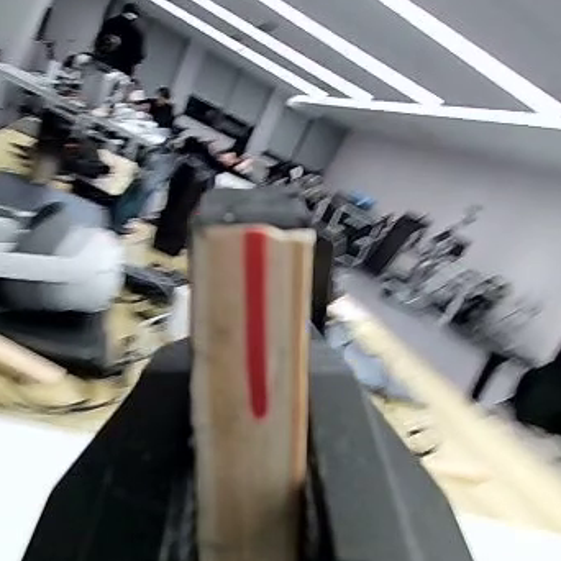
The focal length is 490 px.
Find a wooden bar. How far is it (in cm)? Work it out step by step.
Location: (248, 468)
Edges: (194, 461), (305, 465)
Size in the image = √((305 - 194)² + (465 - 461)²) = 111 px
Actual size ≈ 1.3 cm
Distance from the camera = focal length × actual size / size in the image = 490 × 1.3 / 111 = 5.7 cm
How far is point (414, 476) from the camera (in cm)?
5.9
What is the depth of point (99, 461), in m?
0.062
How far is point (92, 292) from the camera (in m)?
0.554
